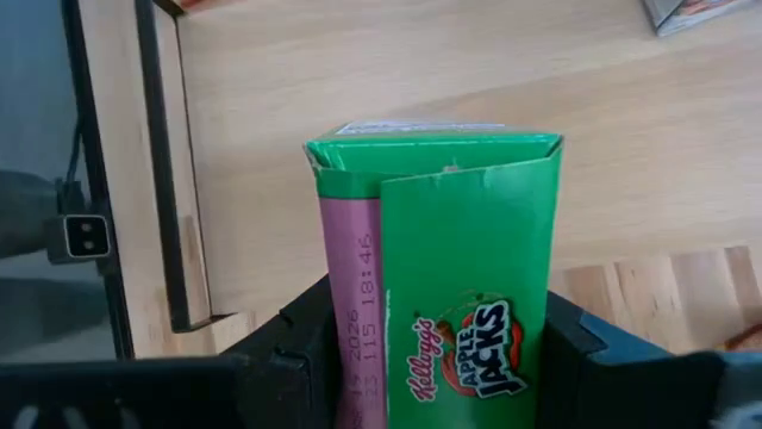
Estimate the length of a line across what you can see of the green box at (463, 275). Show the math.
Actual size ≈ 3.8 cm
Opposite edges: (330, 275), (548, 275)
Size in pixels = 548 − 330 = 218 px
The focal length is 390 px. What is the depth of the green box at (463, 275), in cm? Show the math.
Depth = focal length × actual size / size in pixels = 390 × 3.8 / 218 = 6.8 cm
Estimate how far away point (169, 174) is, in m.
0.21
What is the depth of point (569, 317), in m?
0.07
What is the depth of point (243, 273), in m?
0.24
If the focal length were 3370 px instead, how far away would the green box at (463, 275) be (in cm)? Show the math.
Depth = focal length × actual size / size in pixels = 3370 × 3.8 / 218 = 58.7 cm
